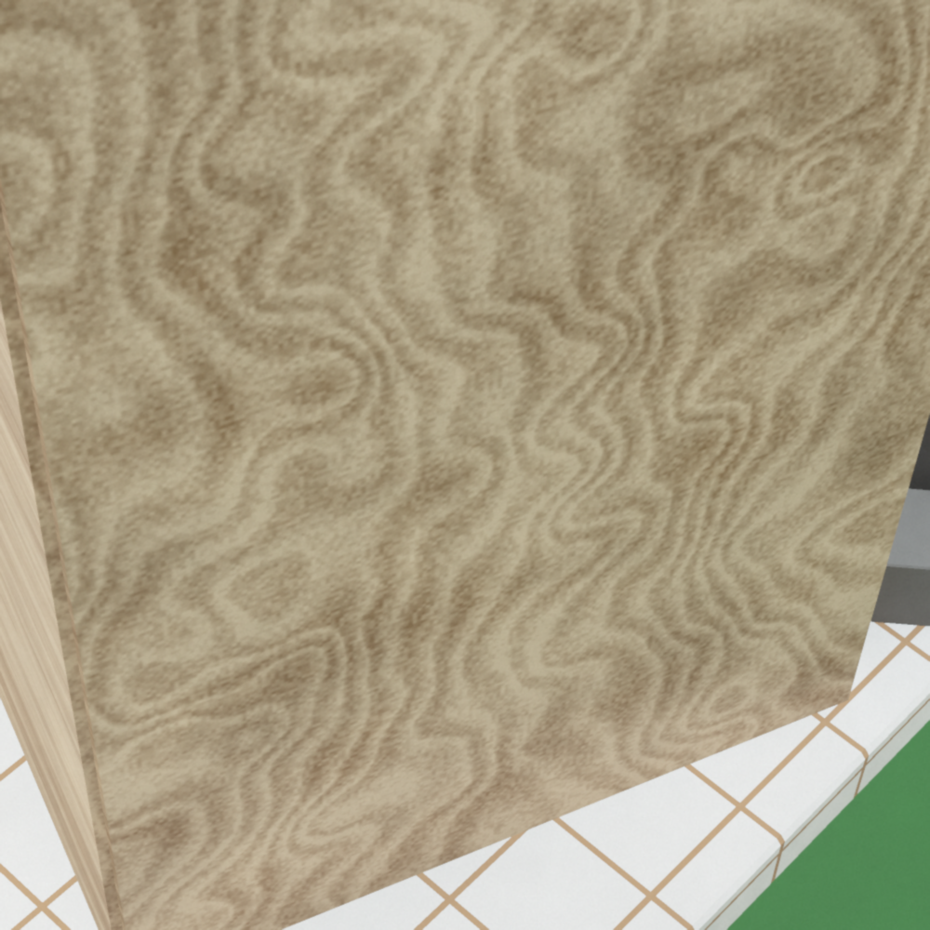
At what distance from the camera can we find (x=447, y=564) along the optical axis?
26.06 inches

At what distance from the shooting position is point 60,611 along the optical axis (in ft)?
1.99

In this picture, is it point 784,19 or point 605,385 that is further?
point 605,385

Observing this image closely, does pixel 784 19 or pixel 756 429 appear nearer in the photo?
pixel 784 19

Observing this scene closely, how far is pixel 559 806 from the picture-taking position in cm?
80.1

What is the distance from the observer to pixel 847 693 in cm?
83.5

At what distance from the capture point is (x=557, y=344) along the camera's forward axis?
60.9 centimetres

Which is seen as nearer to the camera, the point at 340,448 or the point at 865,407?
the point at 340,448

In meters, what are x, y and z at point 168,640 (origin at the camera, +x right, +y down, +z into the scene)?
(-0.077, 0.045, 0.630)

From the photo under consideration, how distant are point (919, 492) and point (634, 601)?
17.2 cm

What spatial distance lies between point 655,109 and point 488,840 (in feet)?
1.03

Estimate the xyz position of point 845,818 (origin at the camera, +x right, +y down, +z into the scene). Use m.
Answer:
(0.285, 0.264, 1.819)

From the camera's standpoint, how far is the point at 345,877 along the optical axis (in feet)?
2.53

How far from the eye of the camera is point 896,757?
1854mm

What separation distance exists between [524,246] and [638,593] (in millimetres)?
175

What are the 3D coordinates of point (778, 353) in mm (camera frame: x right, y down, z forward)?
(85, -30, 658)

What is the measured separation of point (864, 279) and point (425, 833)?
0.785ft

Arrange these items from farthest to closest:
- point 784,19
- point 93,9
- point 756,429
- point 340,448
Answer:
point 756,429 → point 340,448 → point 784,19 → point 93,9

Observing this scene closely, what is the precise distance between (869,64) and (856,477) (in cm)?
17.7

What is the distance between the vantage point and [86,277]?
20.32 inches

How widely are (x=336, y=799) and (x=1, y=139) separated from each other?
30.7 cm

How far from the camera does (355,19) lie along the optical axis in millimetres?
495

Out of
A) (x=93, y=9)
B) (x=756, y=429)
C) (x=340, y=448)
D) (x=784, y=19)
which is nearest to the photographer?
(x=93, y=9)
